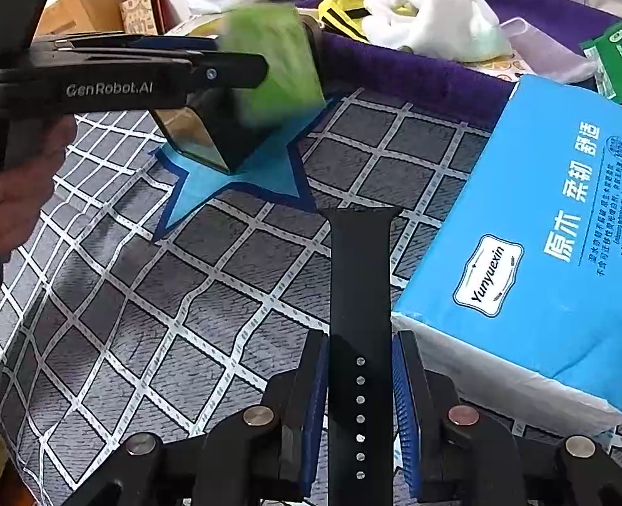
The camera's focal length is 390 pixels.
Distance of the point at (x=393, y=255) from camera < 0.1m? Nope
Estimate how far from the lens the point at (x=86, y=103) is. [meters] Approximately 0.11m
